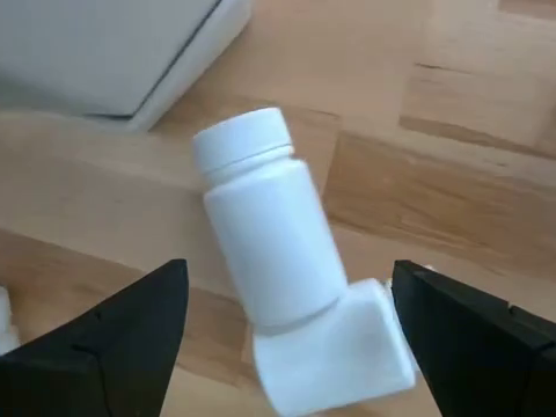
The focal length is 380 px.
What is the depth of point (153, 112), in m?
0.15
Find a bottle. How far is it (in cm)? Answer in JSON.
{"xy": [331, 353], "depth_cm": 12.7}
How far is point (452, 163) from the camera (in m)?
0.14
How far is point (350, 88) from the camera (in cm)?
14.6
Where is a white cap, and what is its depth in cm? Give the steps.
Location: (251, 133)
Opposite edges: (195, 153), (285, 124)
Apparent span = sqrt((285 - 195)^2 + (153 - 124)^2) = 95 px
Physical span ≈ 3.3 cm
Distance = focal length * physical span / apparent span = 380 * 3.3 / 95 = 13.2 cm
